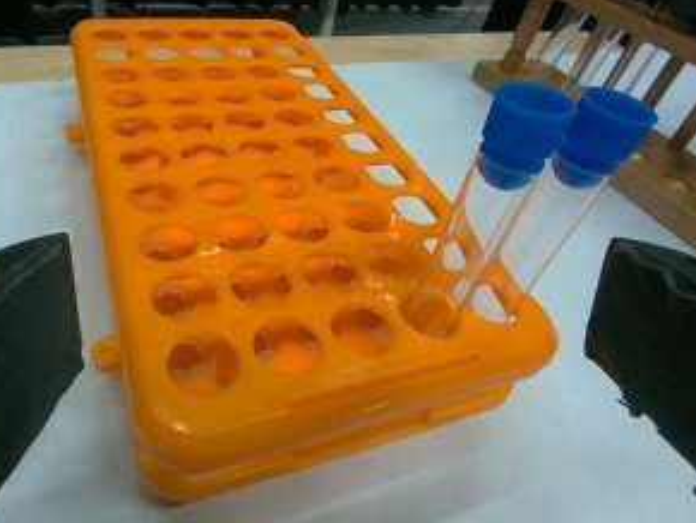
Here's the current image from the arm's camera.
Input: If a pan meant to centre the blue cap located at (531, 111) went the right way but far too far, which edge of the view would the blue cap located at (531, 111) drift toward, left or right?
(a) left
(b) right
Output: a
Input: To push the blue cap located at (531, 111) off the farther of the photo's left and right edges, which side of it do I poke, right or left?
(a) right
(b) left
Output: a
